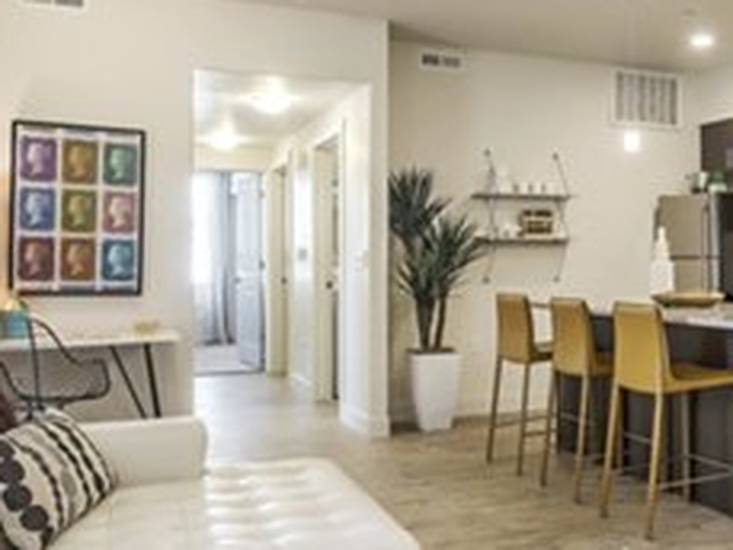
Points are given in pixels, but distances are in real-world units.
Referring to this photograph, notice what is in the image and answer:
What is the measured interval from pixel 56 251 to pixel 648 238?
4289 millimetres

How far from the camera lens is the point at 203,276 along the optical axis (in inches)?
511

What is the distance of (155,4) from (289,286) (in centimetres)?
410

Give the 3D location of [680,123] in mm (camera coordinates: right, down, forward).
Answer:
(2642, -1284, 7199)

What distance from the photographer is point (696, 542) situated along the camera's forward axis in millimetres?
3541

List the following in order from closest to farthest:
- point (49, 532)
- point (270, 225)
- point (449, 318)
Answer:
point (49, 532) < point (449, 318) < point (270, 225)

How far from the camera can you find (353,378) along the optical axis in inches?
252

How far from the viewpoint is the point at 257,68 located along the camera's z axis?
5.84 m

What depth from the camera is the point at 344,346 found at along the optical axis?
6726 millimetres

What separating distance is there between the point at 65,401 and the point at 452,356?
91.1 inches

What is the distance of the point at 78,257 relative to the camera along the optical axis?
5.63 metres

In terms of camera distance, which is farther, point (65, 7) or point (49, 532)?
point (65, 7)

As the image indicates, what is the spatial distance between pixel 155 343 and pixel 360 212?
5.09 ft

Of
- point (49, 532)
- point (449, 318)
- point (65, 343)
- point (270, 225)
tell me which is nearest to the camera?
point (49, 532)

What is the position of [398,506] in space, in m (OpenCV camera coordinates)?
(0.18, 1.08, 4.37)

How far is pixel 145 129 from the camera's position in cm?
570

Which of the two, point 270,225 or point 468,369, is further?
point 270,225

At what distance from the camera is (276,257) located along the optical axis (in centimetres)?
961

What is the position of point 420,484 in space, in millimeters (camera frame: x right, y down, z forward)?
(311, 1073, 4762)

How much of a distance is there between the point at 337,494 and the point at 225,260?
10.1 m

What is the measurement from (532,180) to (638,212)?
3.24 feet

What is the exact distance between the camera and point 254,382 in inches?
362

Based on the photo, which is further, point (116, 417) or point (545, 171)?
point (545, 171)
